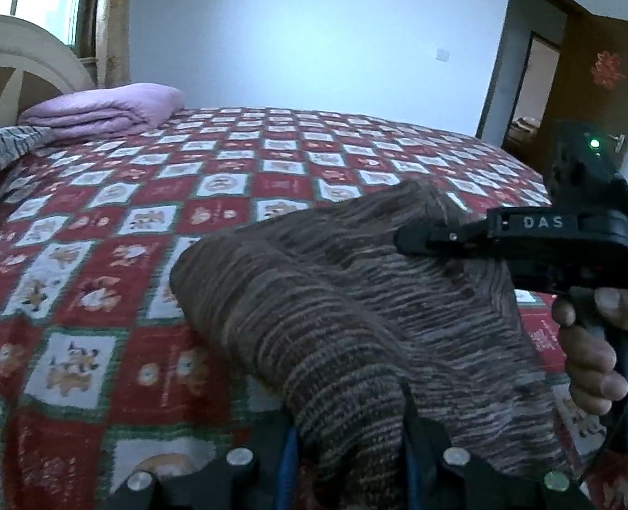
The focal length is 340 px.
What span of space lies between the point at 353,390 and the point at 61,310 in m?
0.306

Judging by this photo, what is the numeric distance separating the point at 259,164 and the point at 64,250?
0.371m

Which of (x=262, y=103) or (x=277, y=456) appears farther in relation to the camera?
(x=262, y=103)

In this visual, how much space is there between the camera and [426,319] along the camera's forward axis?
0.159m

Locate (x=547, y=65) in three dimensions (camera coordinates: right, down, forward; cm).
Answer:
(282.3, -260.5, 308.1)

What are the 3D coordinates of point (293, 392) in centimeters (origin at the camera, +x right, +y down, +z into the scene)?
(-0.7, 4.2, 9.9)

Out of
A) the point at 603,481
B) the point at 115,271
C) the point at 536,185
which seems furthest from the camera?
the point at 536,185

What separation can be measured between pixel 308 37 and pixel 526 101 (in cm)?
332.7

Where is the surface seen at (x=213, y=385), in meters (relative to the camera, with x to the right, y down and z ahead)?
(-0.072, 0.089, 0.219)

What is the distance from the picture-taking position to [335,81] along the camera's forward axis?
6.514ft

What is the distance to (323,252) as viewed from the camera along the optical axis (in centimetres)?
19.3

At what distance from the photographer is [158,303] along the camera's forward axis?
28.4 cm

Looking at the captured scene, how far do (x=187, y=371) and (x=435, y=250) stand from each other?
189mm

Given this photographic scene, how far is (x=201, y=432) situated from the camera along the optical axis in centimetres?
18.6

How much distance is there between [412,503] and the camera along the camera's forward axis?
61 mm

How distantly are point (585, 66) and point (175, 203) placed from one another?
10.242ft

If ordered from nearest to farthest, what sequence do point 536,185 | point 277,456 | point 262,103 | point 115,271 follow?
point 277,456, point 115,271, point 536,185, point 262,103

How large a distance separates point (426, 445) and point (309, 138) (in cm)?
84.1

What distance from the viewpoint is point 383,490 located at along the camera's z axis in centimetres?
7.9

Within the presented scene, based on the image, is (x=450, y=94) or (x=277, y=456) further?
(x=450, y=94)

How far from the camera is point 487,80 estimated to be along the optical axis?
2.044 metres

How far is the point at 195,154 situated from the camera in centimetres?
67.2

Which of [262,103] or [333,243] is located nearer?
[333,243]
